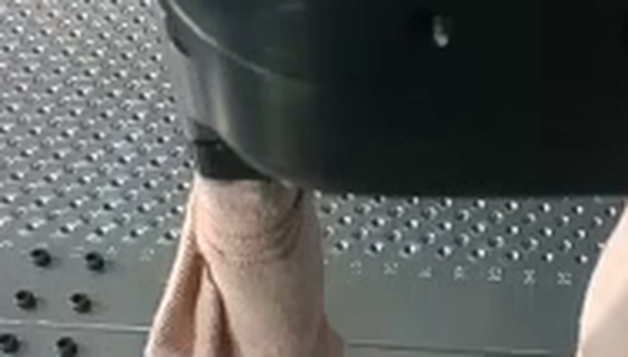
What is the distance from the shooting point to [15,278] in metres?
0.581

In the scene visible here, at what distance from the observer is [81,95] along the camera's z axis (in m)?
0.693

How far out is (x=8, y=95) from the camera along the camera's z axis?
2.279ft

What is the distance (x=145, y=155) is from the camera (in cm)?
65.0

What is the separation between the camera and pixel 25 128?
67.1 cm

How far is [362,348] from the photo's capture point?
1.757 ft

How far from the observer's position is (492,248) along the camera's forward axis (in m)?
0.584

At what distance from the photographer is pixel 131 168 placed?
2.107 ft

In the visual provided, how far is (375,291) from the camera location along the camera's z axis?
56.3 centimetres
